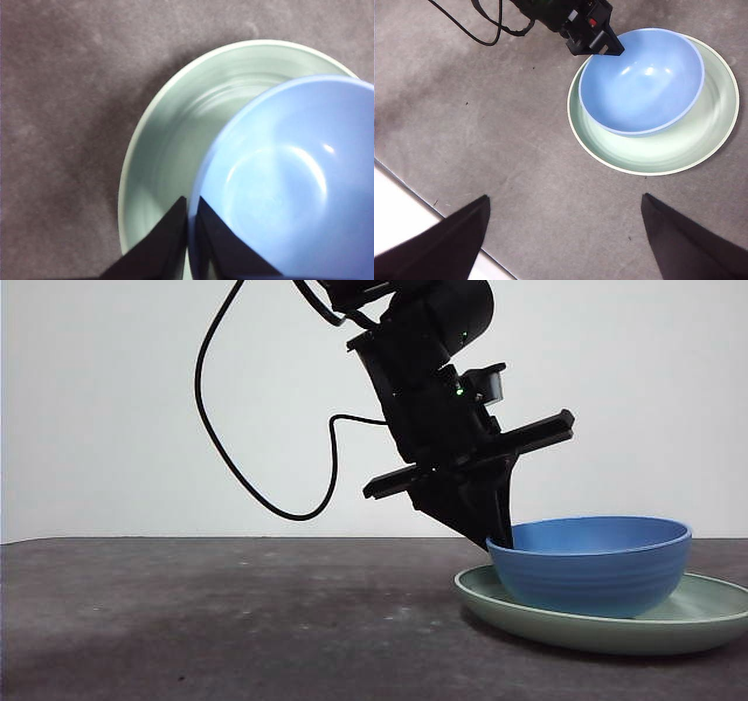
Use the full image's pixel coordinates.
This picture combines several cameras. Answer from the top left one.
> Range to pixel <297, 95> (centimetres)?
12.7
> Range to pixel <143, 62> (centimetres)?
17.3
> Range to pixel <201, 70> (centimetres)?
16.0
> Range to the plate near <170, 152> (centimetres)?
16.2
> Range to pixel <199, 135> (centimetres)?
17.1
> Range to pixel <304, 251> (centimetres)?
16.2
